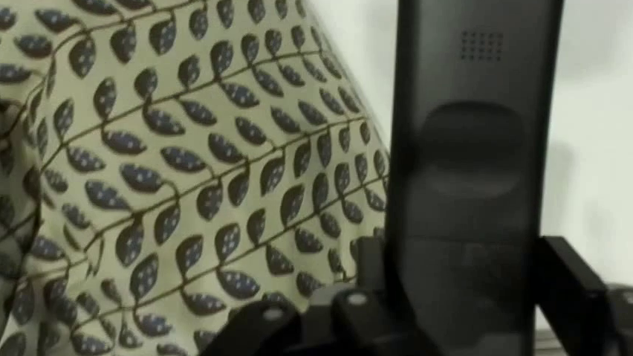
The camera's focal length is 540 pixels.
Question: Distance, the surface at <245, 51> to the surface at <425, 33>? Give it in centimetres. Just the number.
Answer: 16.7

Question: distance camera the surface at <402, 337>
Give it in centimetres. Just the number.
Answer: 10.0

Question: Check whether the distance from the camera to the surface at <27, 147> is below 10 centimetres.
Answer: no

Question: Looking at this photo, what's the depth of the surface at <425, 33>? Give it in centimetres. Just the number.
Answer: 16.0

